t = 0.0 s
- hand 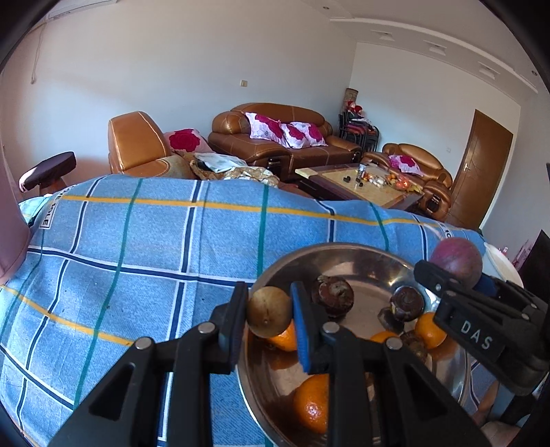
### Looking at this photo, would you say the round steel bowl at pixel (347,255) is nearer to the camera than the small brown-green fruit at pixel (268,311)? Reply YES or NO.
NO

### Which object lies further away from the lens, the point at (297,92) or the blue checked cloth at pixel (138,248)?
The point at (297,92)

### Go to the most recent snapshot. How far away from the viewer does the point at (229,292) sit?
19.9 cm

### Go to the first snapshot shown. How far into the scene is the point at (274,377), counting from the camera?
13.5 cm

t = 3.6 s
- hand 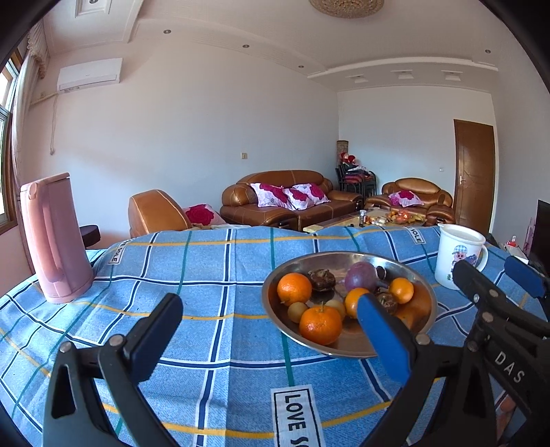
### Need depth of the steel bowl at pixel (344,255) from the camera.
35.2 cm

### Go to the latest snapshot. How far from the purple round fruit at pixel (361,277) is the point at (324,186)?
347.2 cm

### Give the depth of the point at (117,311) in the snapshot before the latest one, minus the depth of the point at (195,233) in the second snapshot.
-23.5 cm

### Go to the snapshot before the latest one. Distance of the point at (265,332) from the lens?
9.8 cm

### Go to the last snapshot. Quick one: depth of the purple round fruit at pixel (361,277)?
25.8 cm

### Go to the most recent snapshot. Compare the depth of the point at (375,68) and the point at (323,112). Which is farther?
The point at (323,112)

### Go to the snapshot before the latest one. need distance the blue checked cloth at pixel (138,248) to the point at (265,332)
17.8 cm

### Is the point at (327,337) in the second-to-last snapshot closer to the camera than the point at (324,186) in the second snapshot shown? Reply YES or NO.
YES

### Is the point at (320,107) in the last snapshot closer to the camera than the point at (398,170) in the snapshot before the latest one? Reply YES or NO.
NO

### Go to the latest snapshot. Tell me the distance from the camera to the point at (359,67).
253.0 cm

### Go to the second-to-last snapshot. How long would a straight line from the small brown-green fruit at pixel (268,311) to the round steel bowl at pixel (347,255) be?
15.4 cm

